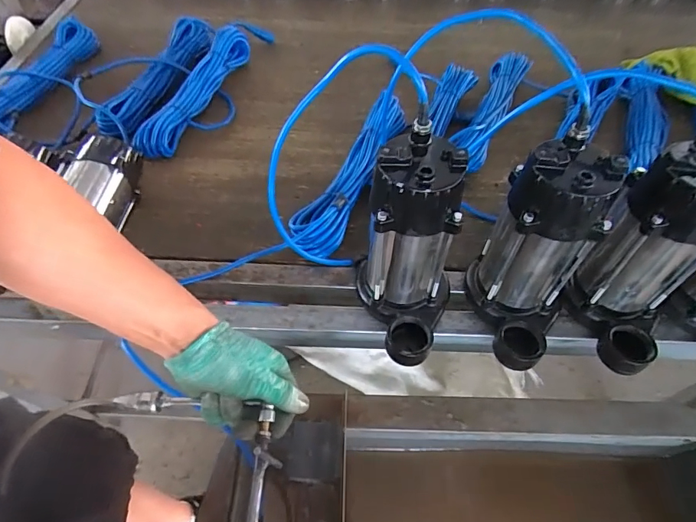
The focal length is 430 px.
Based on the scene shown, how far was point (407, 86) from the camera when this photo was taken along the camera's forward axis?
898mm

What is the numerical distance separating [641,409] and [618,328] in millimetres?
97

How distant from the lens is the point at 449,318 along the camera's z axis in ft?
1.875

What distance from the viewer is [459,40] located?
96.8cm

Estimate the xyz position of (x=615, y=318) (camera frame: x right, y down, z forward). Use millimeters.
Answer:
(340, 72, 542)

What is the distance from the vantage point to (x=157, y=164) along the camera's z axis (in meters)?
0.751

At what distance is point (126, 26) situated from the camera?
3.625ft

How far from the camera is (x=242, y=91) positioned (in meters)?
0.903

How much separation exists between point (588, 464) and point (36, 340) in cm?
131.9

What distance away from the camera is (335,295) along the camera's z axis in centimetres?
61.4

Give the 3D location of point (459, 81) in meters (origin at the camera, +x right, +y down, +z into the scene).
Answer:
(0.210, -0.339, 0.807)

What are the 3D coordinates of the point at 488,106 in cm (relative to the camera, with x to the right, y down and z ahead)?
(27.3, -30.0, 82.6)

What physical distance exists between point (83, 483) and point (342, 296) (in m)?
0.411

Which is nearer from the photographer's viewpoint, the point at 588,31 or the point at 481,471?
the point at 481,471

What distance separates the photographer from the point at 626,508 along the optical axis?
1.823ft

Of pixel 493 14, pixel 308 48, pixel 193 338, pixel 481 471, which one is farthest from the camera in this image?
pixel 308 48

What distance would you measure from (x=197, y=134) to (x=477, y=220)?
519 millimetres

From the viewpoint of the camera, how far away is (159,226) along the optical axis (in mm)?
674

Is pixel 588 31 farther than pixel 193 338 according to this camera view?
Yes

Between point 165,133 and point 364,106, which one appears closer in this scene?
point 165,133

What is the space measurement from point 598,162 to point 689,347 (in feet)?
1.088

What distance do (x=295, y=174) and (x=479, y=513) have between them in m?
0.607

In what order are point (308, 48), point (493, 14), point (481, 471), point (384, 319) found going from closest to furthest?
point (493, 14)
point (384, 319)
point (481, 471)
point (308, 48)
